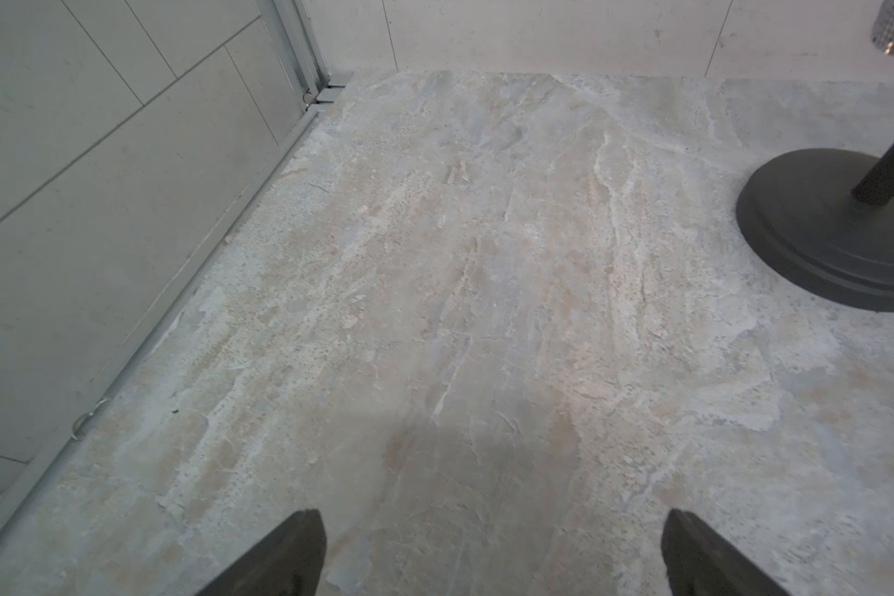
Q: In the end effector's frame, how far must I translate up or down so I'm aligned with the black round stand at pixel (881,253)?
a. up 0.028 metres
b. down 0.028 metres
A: a
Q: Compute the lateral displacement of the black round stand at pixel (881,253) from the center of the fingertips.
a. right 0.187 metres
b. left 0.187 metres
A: a
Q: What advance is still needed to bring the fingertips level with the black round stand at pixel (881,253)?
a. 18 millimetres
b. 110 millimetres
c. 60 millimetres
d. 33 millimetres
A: b
